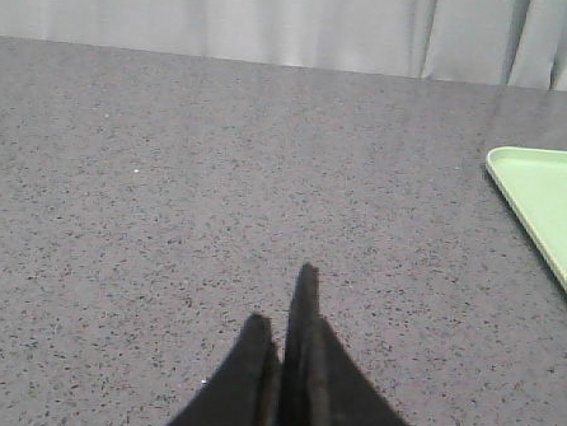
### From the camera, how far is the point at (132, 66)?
68.3cm

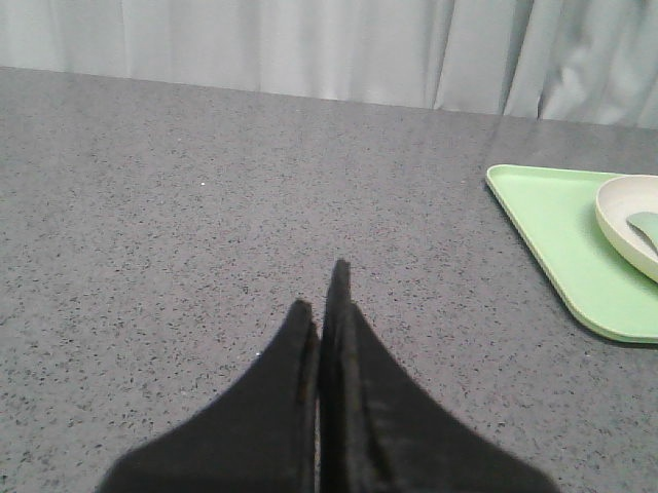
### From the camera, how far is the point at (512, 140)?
68.8cm

